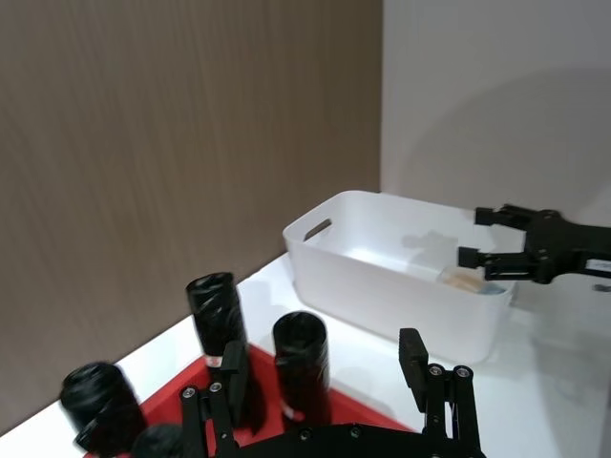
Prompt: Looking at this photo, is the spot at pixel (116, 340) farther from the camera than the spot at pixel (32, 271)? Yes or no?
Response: yes

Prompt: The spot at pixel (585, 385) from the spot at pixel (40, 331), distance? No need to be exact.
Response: It comes to 60 centimeters.

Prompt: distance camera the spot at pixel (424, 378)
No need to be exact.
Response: 15 centimeters, roughly.

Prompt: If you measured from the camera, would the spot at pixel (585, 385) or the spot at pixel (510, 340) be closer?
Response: It's the spot at pixel (585, 385).

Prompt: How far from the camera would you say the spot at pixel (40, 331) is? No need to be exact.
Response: The spot at pixel (40, 331) sits about 41 centimeters away.

